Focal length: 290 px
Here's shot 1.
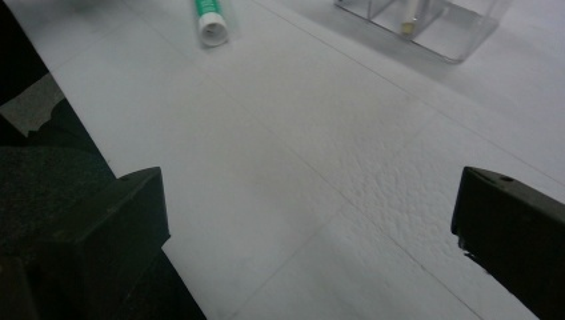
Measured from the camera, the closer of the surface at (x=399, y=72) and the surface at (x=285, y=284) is the surface at (x=285, y=284).
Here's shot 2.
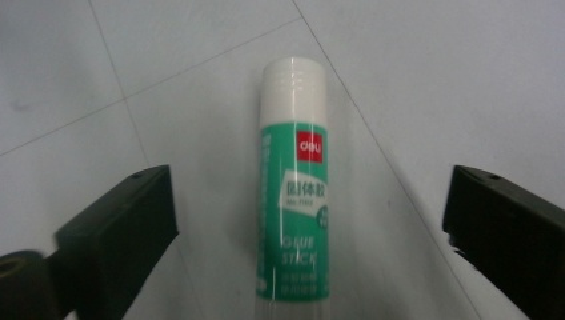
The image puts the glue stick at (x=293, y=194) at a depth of 0.092 m.
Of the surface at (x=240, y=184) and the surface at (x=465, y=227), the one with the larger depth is the surface at (x=240, y=184).
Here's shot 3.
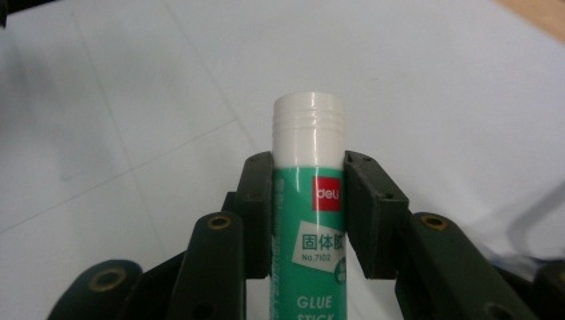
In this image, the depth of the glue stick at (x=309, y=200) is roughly 0.082 m.
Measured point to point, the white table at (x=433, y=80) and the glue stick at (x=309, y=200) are 0.234 m apart.
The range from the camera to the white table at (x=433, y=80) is 0.259 m.
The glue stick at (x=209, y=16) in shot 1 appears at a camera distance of 0.256 m.
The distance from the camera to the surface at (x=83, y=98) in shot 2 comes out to 0.131 m.
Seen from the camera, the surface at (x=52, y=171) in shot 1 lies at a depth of 0.228 m.
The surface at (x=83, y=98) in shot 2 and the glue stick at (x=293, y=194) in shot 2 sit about 0.110 m from each other.
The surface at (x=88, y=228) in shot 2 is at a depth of 0.058 m.
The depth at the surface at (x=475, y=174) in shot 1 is 0.082 m.
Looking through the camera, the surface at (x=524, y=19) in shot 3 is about 0.320 m away.
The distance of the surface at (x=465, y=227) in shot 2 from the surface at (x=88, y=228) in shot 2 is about 0.095 m.
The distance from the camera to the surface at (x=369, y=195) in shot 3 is 0.073 m.
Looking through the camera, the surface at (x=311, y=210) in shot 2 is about 0.092 m away.
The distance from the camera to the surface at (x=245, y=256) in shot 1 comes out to 0.179 m.
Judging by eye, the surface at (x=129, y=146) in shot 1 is 0.233 m from the camera.
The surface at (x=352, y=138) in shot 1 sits 0.204 m from the camera.
